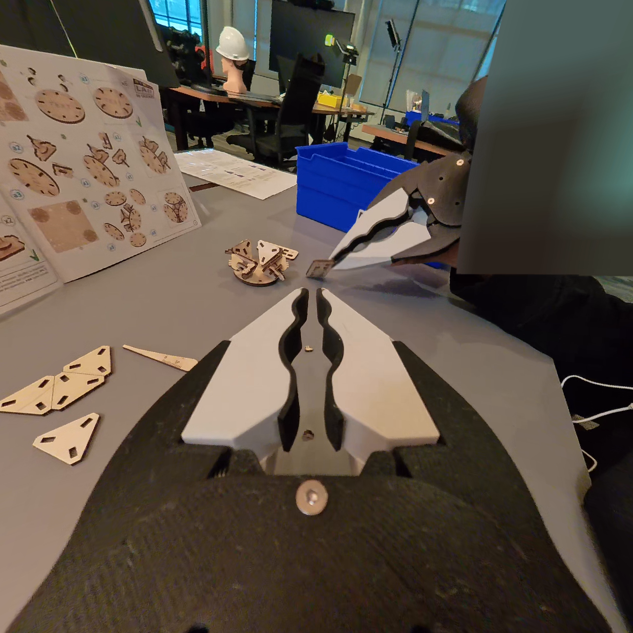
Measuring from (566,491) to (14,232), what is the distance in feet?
1.510

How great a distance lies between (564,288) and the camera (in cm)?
29.0

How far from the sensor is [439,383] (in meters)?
0.079

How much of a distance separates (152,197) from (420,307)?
348 mm

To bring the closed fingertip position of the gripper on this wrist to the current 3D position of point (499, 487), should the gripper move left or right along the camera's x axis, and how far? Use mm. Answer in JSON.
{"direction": "right", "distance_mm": 38}

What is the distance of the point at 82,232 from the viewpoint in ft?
0.831

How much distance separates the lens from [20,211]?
0.214m

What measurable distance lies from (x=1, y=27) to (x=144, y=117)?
4.14 inches

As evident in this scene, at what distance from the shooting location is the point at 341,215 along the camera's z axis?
1.458 ft

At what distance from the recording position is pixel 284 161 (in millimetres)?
2240

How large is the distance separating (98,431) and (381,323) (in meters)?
0.251

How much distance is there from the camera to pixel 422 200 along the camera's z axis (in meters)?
0.259

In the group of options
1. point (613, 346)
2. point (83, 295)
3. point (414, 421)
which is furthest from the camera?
point (613, 346)

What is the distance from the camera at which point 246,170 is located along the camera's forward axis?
2.037 feet

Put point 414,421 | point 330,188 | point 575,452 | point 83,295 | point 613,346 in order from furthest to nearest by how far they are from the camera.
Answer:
point 330,188, point 613,346, point 83,295, point 575,452, point 414,421

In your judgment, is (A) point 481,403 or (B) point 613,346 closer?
(A) point 481,403

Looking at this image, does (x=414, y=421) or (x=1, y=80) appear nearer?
(x=414, y=421)

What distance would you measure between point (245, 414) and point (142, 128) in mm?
372

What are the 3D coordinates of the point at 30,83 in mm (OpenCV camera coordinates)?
(-229, -187, 213)

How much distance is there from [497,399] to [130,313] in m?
0.339

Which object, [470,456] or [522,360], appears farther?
[522,360]

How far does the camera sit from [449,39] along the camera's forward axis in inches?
194.02

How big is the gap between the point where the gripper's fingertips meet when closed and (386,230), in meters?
0.178

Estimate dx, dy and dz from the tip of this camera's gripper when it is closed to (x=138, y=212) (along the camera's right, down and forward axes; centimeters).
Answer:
(-20.0, -10.3, 14.7)

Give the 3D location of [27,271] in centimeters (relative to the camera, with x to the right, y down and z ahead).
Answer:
(-23.9, -3.7, 21.9)

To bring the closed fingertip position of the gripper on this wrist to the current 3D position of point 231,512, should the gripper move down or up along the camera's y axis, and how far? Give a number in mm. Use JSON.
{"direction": "down", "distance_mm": 50}

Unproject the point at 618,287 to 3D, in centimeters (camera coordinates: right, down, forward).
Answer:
(281.9, -27.2, 247.5)
